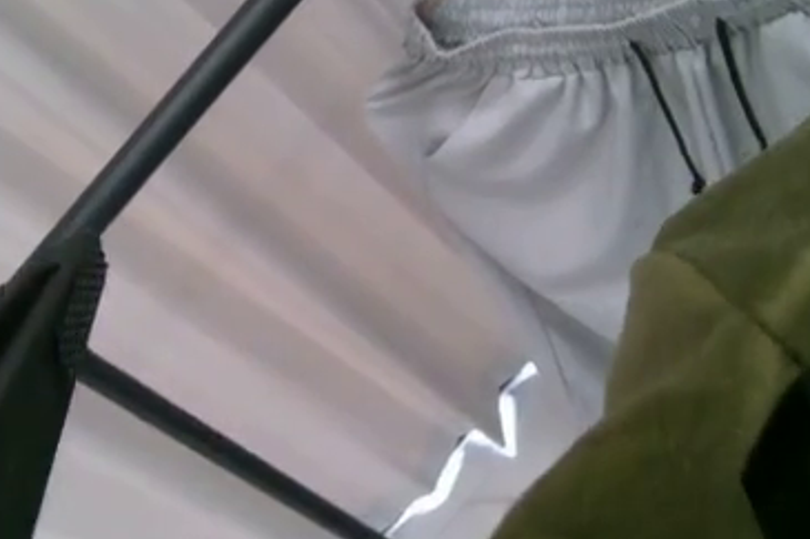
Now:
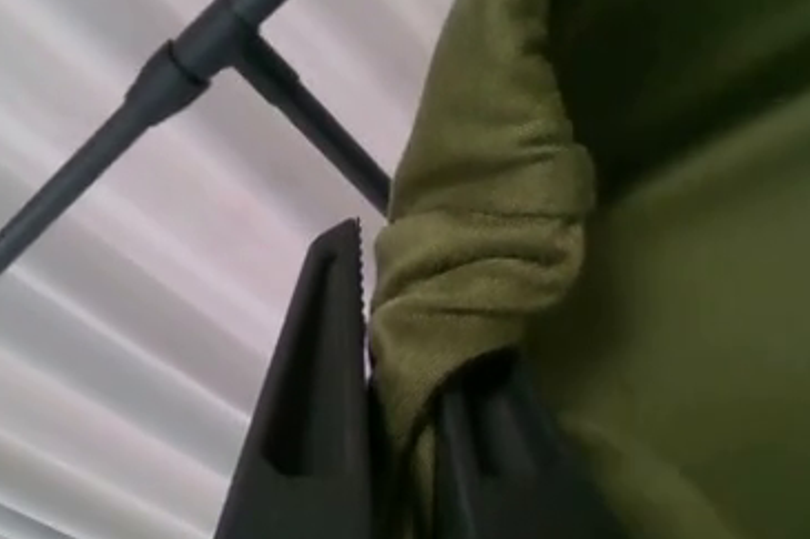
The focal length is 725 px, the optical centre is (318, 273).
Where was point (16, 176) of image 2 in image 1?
out of view
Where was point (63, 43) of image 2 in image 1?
out of view
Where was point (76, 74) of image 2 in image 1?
out of view
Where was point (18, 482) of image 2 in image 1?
out of view
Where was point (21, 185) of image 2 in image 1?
out of view
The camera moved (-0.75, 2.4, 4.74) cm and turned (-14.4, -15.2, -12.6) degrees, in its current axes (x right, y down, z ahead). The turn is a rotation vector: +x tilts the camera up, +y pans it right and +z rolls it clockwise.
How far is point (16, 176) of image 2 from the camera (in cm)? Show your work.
Match in image 1: out of view, so can't triangulate
Depth by eye ≈ 112.0 cm
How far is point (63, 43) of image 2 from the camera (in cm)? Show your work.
Match in image 1: out of view, so can't triangulate
Depth by eye ≈ 101.0 cm
